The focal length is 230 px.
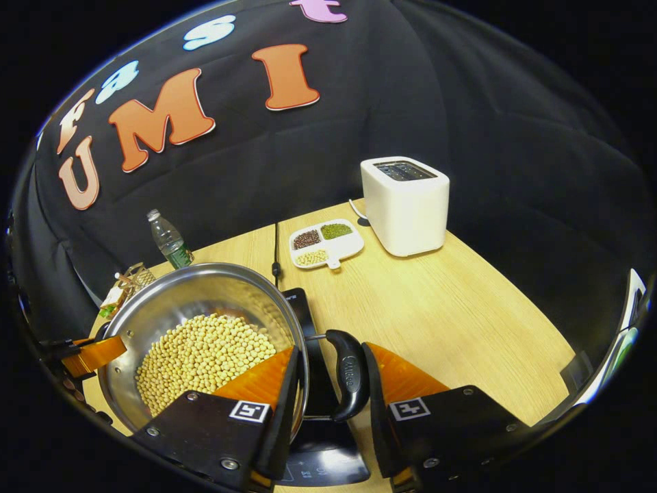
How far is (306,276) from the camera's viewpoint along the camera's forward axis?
40.0 cm

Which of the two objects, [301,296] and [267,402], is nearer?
[267,402]

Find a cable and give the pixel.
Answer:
[276,246]

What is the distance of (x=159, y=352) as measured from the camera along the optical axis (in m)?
0.17

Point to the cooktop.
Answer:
(325,465)

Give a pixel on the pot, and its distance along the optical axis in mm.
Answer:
[188, 294], 221 mm

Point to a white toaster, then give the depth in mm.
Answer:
(405, 205), 300 mm

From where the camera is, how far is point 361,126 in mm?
561

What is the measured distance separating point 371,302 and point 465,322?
145 millimetres

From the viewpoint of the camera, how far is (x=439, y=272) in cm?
32.7

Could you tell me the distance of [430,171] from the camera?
1.031 ft

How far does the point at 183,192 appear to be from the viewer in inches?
21.26

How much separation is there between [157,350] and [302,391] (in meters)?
0.21

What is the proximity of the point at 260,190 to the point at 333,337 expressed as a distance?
574mm

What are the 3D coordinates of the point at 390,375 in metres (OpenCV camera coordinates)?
(0.032, 0.075, 0.091)

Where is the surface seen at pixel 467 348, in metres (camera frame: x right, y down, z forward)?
(0.176, 0.144, 0.205)

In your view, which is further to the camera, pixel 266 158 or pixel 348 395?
pixel 266 158

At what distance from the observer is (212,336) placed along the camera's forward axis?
0.20 meters

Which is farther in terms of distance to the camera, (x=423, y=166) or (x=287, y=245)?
(x=287, y=245)

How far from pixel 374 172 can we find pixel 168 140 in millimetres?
586

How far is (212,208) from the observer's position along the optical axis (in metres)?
0.60
